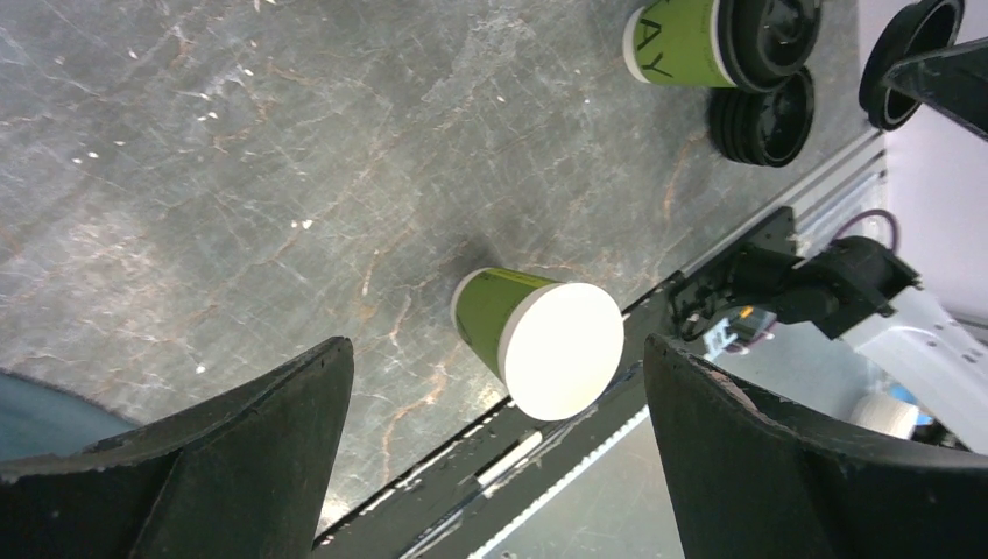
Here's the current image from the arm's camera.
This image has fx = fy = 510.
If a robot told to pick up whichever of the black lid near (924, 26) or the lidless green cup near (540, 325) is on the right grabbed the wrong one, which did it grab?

The lidless green cup

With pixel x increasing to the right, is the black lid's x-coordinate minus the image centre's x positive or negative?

Positive

